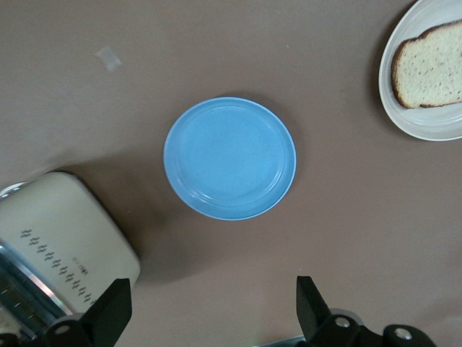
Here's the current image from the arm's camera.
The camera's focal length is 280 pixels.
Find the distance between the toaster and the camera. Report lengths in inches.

14.9 inches

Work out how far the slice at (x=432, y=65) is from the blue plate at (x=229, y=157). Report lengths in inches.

11.6 inches

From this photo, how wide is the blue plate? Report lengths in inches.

7.9 inches

